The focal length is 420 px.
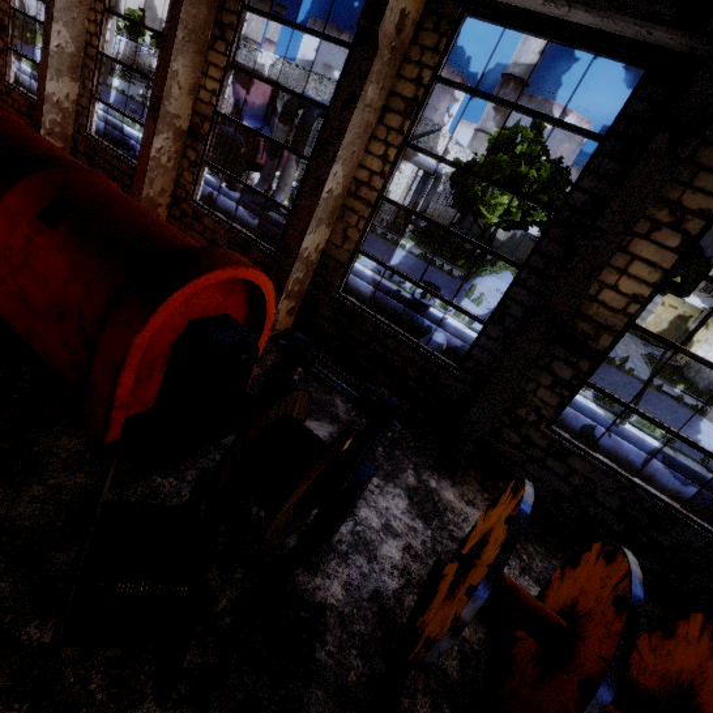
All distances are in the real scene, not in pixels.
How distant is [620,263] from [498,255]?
1.68 metres

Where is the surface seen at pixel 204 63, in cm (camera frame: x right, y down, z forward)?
(-334, -641, 861)

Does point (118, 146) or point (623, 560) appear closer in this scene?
point (623, 560)

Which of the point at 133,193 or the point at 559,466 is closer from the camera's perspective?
the point at 559,466

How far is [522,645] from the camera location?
4.47 meters

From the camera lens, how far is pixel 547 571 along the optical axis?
253 inches

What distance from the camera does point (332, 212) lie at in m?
7.79

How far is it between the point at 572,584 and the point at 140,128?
2883cm

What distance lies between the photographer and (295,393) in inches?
176

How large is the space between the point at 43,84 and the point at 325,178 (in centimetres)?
904

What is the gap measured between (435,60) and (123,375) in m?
6.66

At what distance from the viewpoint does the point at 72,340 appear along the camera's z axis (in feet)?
16.0

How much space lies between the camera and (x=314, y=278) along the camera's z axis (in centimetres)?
855

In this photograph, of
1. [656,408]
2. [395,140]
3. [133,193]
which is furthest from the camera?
[656,408]

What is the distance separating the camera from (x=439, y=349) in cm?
1034

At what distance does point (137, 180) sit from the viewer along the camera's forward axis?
919 centimetres

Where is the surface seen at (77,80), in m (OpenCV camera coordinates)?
(-7.55, -7.47, 10.49)

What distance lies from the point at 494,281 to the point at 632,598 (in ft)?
98.6

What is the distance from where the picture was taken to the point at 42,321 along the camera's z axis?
16.8 feet

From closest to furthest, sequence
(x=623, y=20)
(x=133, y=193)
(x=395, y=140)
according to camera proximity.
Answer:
(x=623, y=20) < (x=395, y=140) < (x=133, y=193)

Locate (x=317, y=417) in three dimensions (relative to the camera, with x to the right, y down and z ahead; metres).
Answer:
(-0.67, 1.00, 7.05)

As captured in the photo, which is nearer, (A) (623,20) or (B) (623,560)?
(B) (623,560)

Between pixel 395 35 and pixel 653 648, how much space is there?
837 cm
